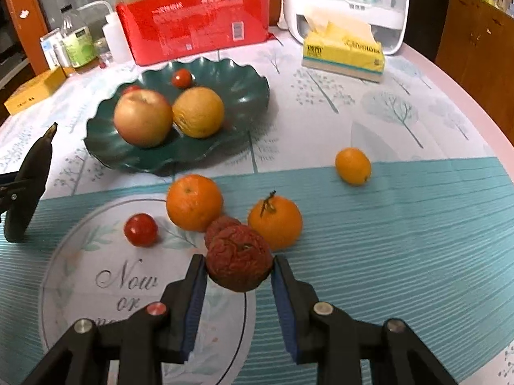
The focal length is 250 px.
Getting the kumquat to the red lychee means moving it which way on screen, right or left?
left

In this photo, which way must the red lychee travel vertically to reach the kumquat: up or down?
up

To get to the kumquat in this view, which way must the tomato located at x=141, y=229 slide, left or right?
right

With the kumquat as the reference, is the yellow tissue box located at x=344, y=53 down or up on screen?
up

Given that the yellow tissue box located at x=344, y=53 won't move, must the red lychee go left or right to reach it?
right

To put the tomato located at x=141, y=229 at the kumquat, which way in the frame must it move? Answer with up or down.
up

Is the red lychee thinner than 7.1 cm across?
Yes.

